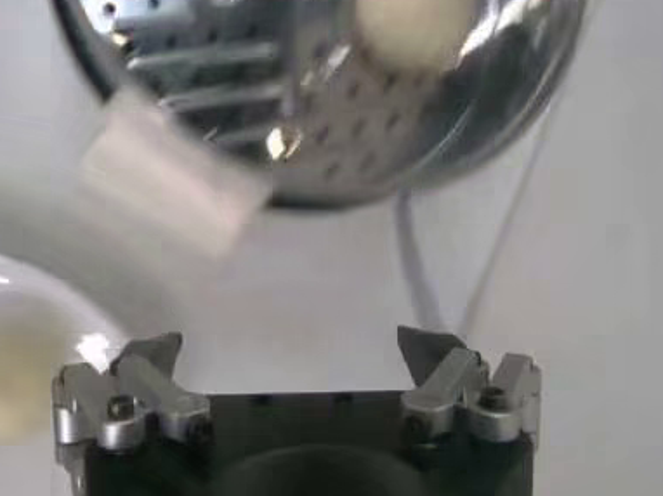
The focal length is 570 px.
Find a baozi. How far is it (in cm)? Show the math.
Pixel: (415, 2)
Edges: (356, 2), (472, 10)
Apparent span = √((472 - 356)² + (10 - 2)²) = 116 px
Real span ≈ 6.7 cm
Distance from the camera = focal length × real span / apparent span = 570 × 6.7 / 116 = 32.9 cm
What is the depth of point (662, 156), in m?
0.60
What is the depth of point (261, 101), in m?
0.34
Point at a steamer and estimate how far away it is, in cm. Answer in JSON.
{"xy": [240, 82], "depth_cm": 33.4}
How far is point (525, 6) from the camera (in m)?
0.34
